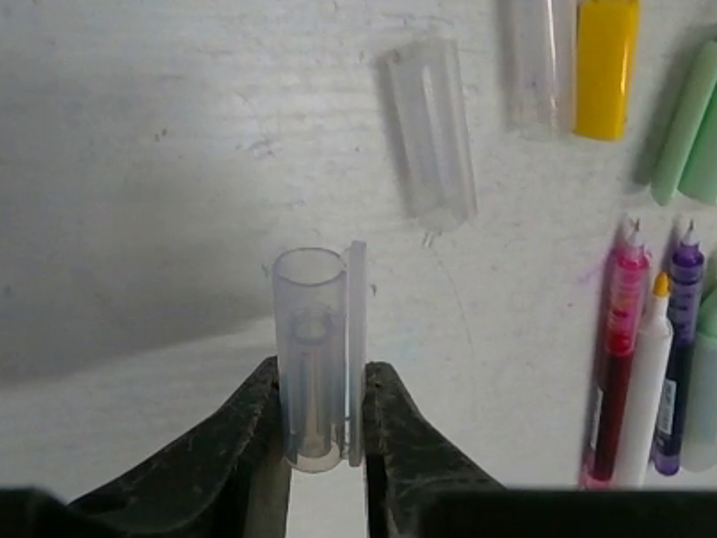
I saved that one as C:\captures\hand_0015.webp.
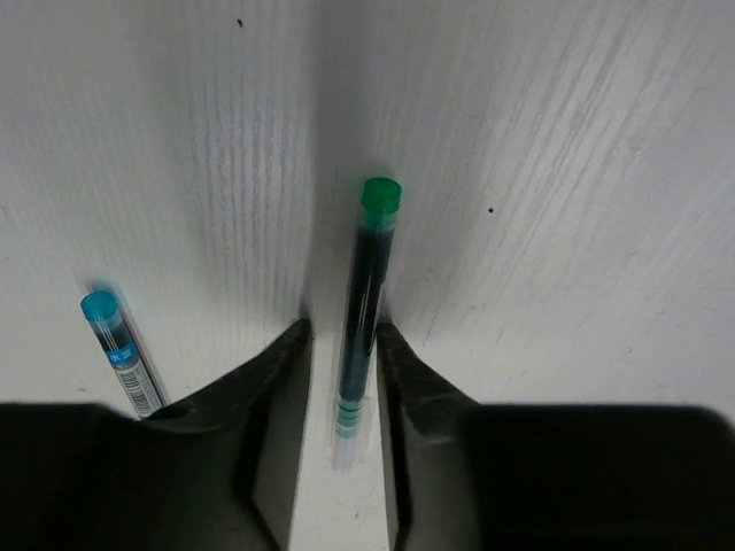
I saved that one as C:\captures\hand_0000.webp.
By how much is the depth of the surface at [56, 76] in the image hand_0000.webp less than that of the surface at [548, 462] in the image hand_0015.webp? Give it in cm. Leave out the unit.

14.5

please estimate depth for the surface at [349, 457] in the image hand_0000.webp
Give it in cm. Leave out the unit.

20.2

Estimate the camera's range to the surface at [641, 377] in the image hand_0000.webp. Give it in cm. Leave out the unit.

15.9

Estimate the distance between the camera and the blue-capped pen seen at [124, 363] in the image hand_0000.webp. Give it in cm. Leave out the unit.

15.8

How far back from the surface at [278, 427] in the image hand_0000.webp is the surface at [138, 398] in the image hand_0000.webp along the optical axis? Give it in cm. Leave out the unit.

8.0

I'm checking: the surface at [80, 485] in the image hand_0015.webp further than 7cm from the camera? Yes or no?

Yes

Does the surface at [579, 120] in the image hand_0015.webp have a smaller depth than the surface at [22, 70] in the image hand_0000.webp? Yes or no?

No

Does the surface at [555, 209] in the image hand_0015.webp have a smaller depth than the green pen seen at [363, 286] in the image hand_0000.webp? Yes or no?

No

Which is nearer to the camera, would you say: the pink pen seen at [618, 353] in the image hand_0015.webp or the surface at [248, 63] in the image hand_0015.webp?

surface at [248, 63] in the image hand_0015.webp

